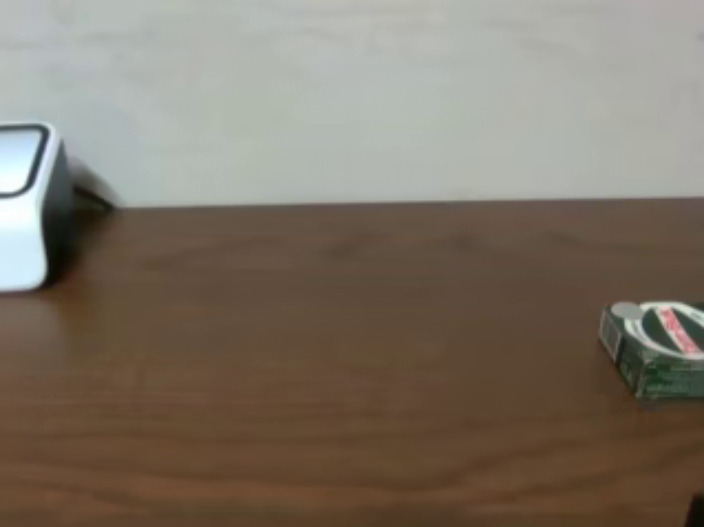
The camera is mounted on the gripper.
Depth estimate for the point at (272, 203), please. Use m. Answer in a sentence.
The z-distance from the camera to the point at (272, 203) is 0.623 meters.
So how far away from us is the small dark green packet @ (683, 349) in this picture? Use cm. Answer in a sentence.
From the lens, the small dark green packet @ (683, 349) is about 38.5 centimeters away.
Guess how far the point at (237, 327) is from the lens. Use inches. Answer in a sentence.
The point at (237, 327) lies at roughly 17.8 inches from the camera.
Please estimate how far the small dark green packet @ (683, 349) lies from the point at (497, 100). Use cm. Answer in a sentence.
The distance of the small dark green packet @ (683, 349) from the point at (497, 100) is about 27.3 centimeters.
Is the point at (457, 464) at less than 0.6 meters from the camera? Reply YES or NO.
YES
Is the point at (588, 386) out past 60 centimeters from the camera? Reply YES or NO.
NO
